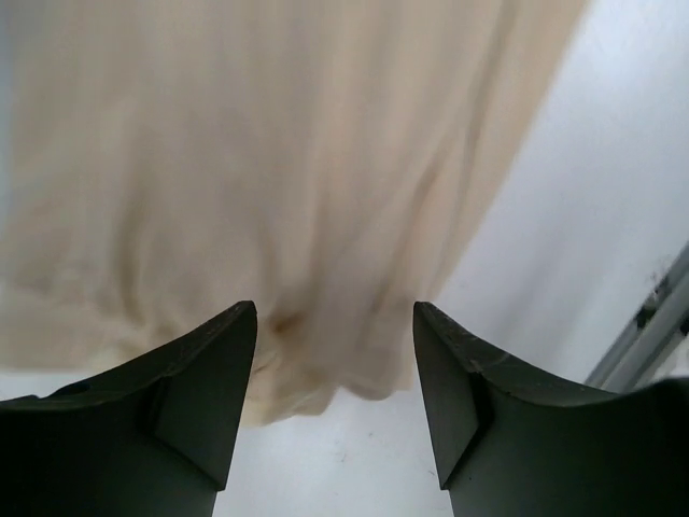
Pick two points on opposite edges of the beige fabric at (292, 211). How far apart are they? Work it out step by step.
Real size: about 20.0 cm
Edges: (11, 211), (484, 211)
Size in the image = 484 - 11 = 473 px
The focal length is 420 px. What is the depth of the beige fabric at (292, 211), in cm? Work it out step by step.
Depth = focal length * real size / size in the image = 420 * 20.0 / 473 = 17.8 cm
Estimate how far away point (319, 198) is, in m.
0.17
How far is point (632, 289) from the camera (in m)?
0.17
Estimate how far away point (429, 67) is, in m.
0.14
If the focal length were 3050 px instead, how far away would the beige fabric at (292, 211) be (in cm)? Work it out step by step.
Depth = focal length * real size / size in the image = 3050 * 20.0 / 473 = 129.0 cm
